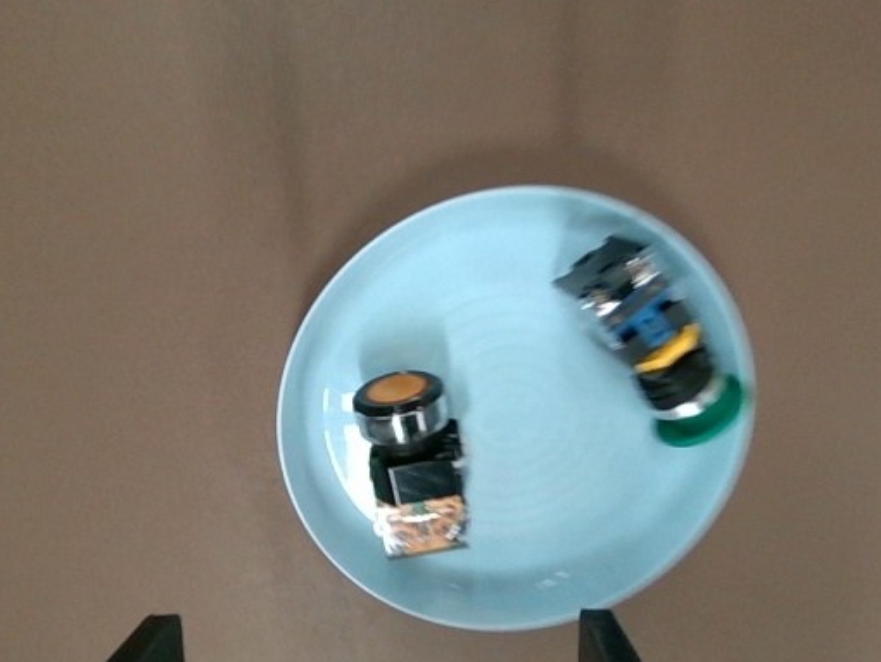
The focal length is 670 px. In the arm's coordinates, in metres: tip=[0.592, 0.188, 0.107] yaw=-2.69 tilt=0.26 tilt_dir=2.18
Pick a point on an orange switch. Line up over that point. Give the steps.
Orange switch: pixel (406, 460)
Spot straight below the gripper: (388, 456)
Offset right in the image ≈ 0.007 m
Offset up in the image ≈ -0.002 m
Image right, in the arm's axes = (cos(yaw), sin(yaw)) = (cos(-2.69), sin(-2.69)) = (-0.900, -0.436)
Image up, in the arm's axes = (-sin(yaw), cos(yaw)) = (0.436, -0.900)
Move = offset right × image right + offset up × image up = 0.007 × (-0.900, -0.436) + (-0.002) × (0.436, -0.900) = (-0.007, -0.001) m
New position = tip + move = (0.592, 0.188) + (-0.007, -0.001) = (0.585, 0.187) m
Distance to move = √((-0.007)² + (-0.001)²) = 0.007 m
Already lined up (within 0.02 m)? 0.007 < 0.02, so yes
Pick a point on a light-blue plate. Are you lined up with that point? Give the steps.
Light-blue plate: pixel (541, 450)
Spot straight below the gripper: (388, 456)
Offset right in the image ≈ 0.064 m
Offset up in the image ≈ -0.015 m
Image right, in the arm's axes = (cos(yaw), sin(yaw)) = (cos(-2.69), sin(-2.69)) = (-0.900, -0.436)
Image up, in the arm's axes = (-sin(yaw), cos(yaw)) = (0.436, -0.900)
Move = offset right × image right + offset up × image up = 0.064 × (-0.900, -0.436) + (-0.015) × (0.436, -0.900) = (-0.064, -0.014) m
New position = tip + move = (0.592, 0.188) + (-0.064, -0.014) = (0.528, 0.174) m
Distance to move = √((-0.064)² + (-0.014)²) = 0.066 m
Lined up (within 0.02 m)? 0.066 ≥ 0.02, so no
